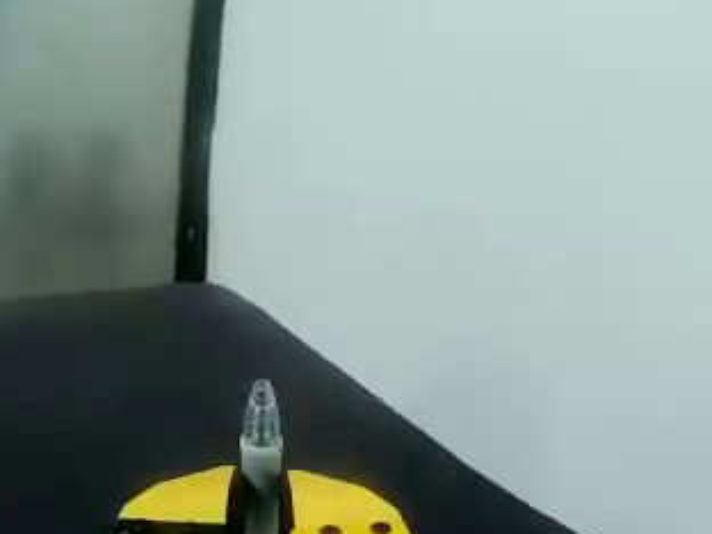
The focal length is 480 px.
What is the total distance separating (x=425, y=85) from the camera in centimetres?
45.2

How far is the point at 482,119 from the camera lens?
41.1cm

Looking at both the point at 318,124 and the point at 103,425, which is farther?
the point at 318,124

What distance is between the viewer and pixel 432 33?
1.425 ft

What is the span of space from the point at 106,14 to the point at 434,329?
708 mm

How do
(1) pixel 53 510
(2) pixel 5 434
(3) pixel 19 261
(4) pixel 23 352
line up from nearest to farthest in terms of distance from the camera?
1. (1) pixel 53 510
2. (2) pixel 5 434
3. (4) pixel 23 352
4. (3) pixel 19 261

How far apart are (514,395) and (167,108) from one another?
716 millimetres

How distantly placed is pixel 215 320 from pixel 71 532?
439 millimetres

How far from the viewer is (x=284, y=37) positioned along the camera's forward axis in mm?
618

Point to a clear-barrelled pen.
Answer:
(261,514)

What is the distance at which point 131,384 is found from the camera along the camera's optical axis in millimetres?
483

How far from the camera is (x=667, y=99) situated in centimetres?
28.3

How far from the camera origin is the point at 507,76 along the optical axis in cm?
38.4

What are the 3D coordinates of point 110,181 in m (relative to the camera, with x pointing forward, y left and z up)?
(0.749, 0.420, 0.149)

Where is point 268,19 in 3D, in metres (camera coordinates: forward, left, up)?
(0.642, 0.119, 0.367)

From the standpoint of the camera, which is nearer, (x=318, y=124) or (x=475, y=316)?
(x=475, y=316)

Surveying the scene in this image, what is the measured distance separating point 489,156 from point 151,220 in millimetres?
637

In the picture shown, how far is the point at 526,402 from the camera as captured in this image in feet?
1.33
